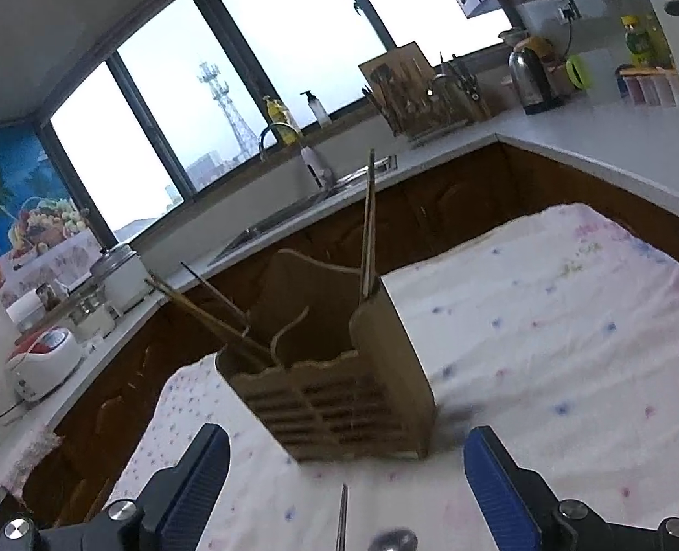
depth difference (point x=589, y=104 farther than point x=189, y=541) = 79.3 cm.
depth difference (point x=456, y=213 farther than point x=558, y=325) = 84.5 cm.
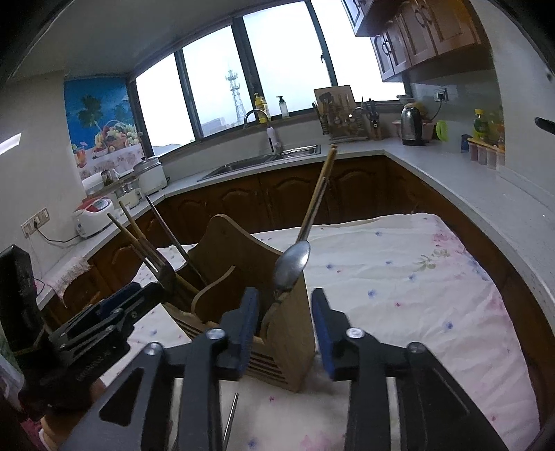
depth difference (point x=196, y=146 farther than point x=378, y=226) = 118.6 cm.
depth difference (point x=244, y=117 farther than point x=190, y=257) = 127.6 cm.
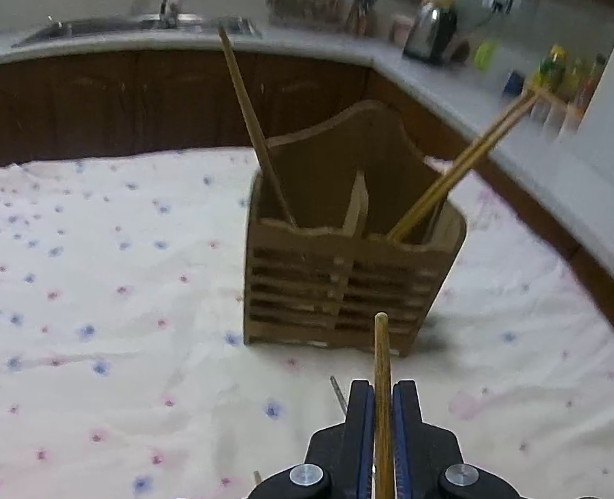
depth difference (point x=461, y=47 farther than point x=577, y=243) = 91.1 cm.
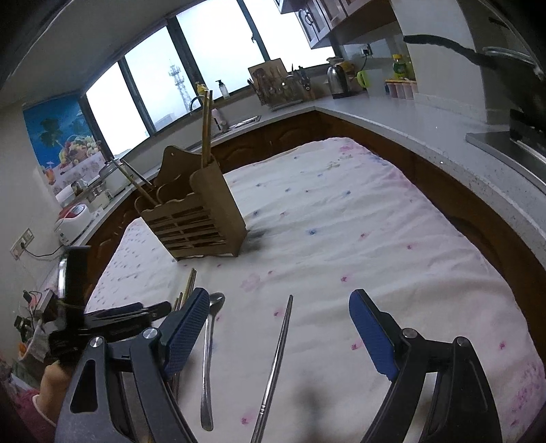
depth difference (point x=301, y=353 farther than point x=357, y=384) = 3.9 cm.
